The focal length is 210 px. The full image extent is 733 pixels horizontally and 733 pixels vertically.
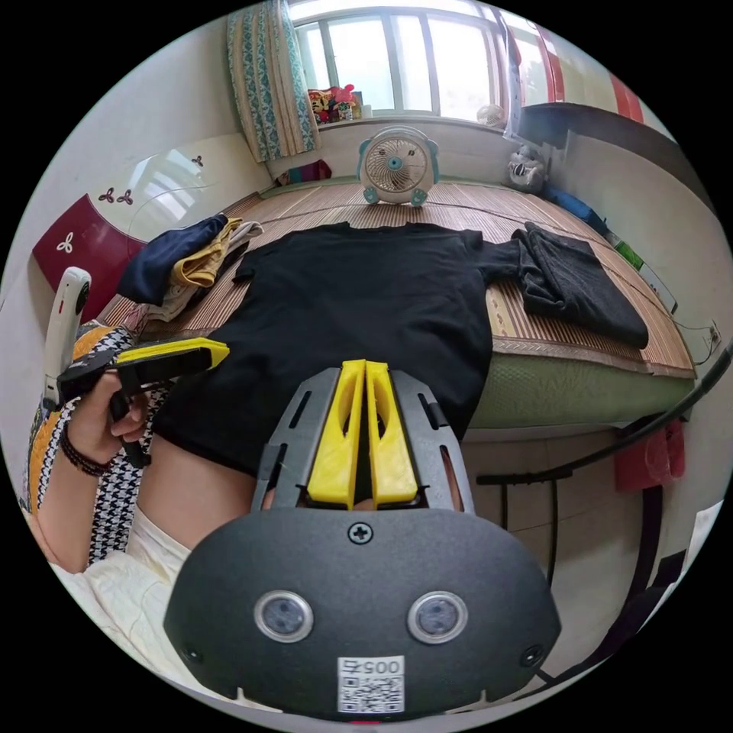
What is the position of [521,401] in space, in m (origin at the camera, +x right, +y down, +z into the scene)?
(0.262, 0.053, 0.310)

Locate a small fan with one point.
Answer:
(395, 166)

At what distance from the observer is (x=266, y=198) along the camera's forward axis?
1.289m

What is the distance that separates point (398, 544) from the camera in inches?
1.68

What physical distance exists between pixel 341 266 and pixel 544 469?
39.23 inches

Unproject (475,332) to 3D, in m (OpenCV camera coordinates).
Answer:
(0.159, -0.056, 0.295)

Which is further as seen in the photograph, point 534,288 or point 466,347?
point 534,288

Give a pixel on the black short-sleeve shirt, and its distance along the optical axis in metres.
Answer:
[366, 305], 0.369 metres

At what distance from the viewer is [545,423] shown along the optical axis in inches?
12.75

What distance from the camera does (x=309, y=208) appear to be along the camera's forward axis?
83.2cm

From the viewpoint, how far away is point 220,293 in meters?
0.486

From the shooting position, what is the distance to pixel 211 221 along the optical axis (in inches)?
17.34

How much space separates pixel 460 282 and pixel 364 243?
28.7 cm

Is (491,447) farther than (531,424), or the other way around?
(491,447)

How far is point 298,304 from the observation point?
385mm

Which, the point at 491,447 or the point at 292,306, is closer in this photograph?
the point at 292,306

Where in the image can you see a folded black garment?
(584, 293)

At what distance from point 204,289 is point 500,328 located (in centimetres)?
74.5

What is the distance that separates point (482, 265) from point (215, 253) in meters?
0.707

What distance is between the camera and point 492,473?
66.0 centimetres
